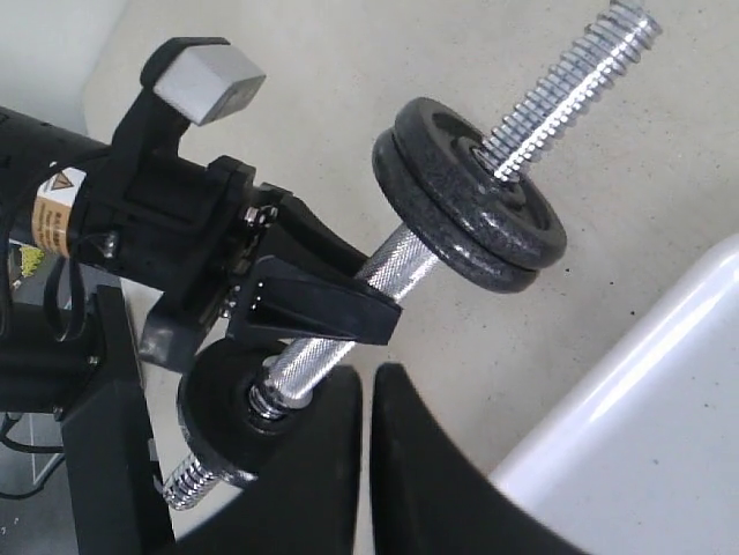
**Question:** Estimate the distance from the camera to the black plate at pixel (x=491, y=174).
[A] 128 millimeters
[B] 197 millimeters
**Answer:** B

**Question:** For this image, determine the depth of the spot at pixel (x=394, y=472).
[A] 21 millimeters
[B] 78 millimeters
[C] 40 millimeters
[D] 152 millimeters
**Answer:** B

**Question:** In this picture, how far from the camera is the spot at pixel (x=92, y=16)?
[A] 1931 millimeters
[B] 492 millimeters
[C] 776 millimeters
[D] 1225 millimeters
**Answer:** C

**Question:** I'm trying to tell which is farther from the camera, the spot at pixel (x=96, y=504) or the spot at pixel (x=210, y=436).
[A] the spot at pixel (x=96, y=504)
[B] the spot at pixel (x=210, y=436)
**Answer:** A

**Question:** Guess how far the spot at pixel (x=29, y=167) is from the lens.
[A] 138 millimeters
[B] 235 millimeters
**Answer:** B

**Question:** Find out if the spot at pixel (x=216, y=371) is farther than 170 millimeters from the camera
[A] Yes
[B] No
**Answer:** A

